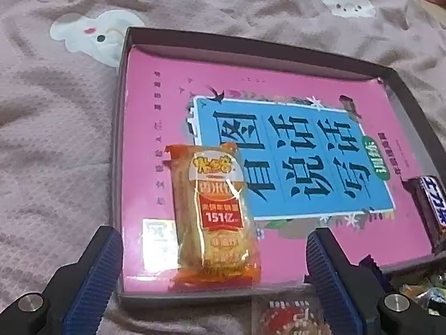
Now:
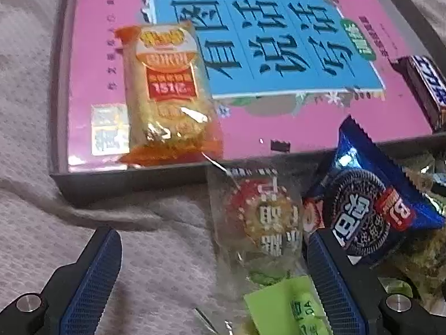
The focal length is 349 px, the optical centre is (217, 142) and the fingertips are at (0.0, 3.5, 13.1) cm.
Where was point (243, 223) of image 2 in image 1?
out of view
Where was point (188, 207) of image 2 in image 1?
[230, 323]
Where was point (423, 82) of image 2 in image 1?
[429, 203]
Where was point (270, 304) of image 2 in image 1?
out of view
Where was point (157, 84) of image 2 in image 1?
[209, 213]
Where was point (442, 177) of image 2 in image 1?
[436, 291]
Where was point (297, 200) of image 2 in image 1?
[321, 324]
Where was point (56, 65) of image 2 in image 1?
[111, 176]
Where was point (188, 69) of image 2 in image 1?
[235, 200]
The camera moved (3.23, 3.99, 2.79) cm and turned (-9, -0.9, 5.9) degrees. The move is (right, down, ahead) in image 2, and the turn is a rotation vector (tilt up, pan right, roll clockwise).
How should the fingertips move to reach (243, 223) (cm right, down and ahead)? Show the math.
In image 1: out of view, so can't triangulate
Depth by eye ≈ 14.2 cm
Right of the camera = (x − centre x) × depth ÷ focal length = (243 − 217) × 14.2 ÷ 349 = 1.1 cm
Down from the camera = (y − centre y) × depth ÷ focal length = (223 − 142) × 14.2 ÷ 349 = 3.3 cm
Offset = (right, down, depth) − fingertips = (1.1, 3.3, 14.2) − (0.0, 3.5, 13.1) = (1.1, -0.2, 1.1) cm
If I closed now, would that point be between the fingertips? maybe
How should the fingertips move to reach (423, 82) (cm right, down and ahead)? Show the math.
In image 1: (429, 203)
Lens distortion: too large to triangulate
Depth by eye ≈ 23.7 cm
Right of the camera ≈ 16.2 cm
Down from the camera ≈ -4.7 cm
Offset = (right, down, depth) − fingertips = (16.2, -4.7, 23.7) − (0.0, 3.5, 13.1) = (16.2, -8.2, 10.6) cm
If I closed now, would that point be between the fingertips? no
